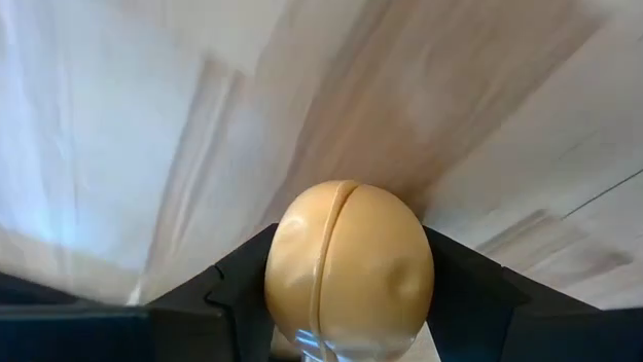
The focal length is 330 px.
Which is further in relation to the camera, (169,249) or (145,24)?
(169,249)

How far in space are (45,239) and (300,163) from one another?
4.93 inches

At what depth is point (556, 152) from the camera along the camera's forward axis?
3.48 inches

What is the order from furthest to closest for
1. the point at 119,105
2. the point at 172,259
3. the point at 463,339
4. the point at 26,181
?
the point at 172,259 → the point at 26,181 → the point at 119,105 → the point at 463,339

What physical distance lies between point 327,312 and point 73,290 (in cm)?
17.0

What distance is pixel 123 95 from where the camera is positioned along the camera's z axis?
0.307 ft

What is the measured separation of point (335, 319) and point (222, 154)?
6.0cm

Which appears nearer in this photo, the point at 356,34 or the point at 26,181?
the point at 356,34

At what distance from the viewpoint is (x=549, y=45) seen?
0.070m

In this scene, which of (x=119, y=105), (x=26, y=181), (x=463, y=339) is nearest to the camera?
(x=463, y=339)

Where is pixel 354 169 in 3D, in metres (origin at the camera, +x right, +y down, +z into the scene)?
(0.010, -0.004, 0.101)

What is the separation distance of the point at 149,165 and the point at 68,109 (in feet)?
0.089

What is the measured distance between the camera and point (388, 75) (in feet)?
0.262

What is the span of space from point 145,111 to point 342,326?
80 mm

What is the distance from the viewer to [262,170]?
10.7 centimetres

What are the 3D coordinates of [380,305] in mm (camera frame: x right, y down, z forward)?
(13, 28, 73)

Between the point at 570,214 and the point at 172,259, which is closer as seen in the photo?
the point at 570,214

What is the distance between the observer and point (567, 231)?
0.109 m

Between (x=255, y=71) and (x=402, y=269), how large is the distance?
6.0 centimetres

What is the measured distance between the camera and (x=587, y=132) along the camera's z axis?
8.3 centimetres

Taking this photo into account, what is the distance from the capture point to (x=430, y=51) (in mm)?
75

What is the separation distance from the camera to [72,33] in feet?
0.272

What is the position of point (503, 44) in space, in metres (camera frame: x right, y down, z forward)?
(0.039, -0.030, 0.072)
